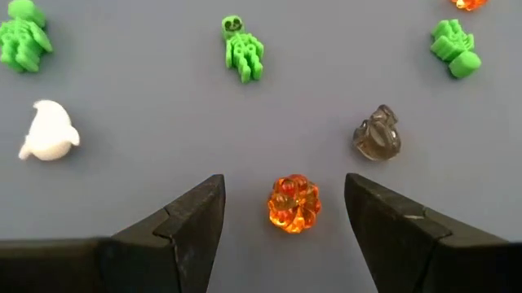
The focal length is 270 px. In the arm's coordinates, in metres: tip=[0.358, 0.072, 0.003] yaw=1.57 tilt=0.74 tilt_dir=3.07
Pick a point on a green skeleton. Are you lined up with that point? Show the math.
Green skeleton: at (245, 48)
Where the gripper would land, going straight down: (283, 191)
Offset right in the picture ≈ -0.017 m
Offset up in the picture ≈ 0.069 m
Picture right, in the arm's axes = (cos(yaw), sin(yaw)) = (cos(1.57), sin(1.57)) = (0.001, 1.000)
Picture up, in the arm's axes = (-sin(yaw), cos(yaw)) = (-1.000, 0.001)
Move = offset right × picture right + offset up × picture up = -0.017 × (0.001, 1.000) + 0.069 × (-1.000, 0.001) = (-0.069, -0.017) m
Target = tip + move = (0.358, 0.072) + (-0.069, -0.017) = (0.289, 0.055) m
Length of the move = √((-0.069)² + (-0.017)²) = 0.071 m
Lined up (within 0.02 m)? 0.071 ≥ 0.02, so no
